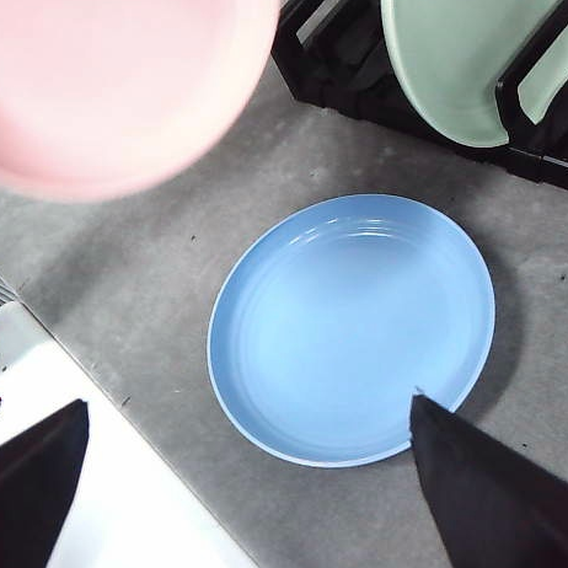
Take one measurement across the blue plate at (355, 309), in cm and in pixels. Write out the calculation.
Actual size ~ 19.6 cm
Edges: (233, 422), (467, 236)
Apparent size = sqrt((467 - 233)**2 + (422 - 236)**2) = 299 px
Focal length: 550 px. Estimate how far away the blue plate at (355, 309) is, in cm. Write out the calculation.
Distance = focal length * actual size / apparent size = 550 * 19.6 / 299 = 36.1 cm
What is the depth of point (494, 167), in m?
0.40
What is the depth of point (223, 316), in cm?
41.9
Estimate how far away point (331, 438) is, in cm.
35.1
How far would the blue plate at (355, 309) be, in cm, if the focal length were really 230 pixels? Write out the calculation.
Distance = focal length * actual size / apparent size = 230 * 19.6 / 299 = 15.1 cm
